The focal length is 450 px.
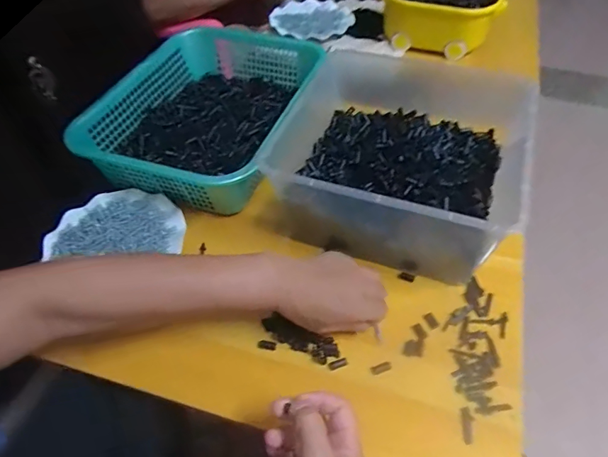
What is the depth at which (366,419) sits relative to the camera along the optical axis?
0.476 metres

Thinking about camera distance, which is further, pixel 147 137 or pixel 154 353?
pixel 147 137

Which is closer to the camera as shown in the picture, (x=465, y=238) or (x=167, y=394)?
(x=167, y=394)

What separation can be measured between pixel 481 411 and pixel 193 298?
1.048 ft

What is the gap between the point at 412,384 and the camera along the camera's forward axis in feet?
1.615

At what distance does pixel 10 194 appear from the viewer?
676 millimetres

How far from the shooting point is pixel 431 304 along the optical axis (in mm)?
551

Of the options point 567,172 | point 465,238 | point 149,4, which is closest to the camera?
point 465,238

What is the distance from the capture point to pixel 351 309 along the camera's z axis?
460 millimetres

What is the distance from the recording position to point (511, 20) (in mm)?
1188

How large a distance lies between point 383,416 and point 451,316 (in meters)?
0.148

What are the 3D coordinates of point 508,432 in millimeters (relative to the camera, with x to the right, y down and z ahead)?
(206, 205, 453)

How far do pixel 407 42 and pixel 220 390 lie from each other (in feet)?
2.602

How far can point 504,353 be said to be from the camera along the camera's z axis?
20.06 inches

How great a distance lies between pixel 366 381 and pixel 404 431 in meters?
0.063

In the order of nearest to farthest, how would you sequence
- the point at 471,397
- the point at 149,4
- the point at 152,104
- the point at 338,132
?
the point at 471,397 → the point at 338,132 → the point at 152,104 → the point at 149,4

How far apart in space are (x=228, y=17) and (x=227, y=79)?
0.375 meters

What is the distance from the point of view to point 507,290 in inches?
22.03

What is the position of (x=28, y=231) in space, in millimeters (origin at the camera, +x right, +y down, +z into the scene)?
(-436, 5, 713)

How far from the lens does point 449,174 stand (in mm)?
620

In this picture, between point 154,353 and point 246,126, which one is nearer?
point 154,353

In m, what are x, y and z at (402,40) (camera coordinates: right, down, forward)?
(0.208, -0.394, 0.946)

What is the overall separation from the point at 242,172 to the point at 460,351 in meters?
0.336
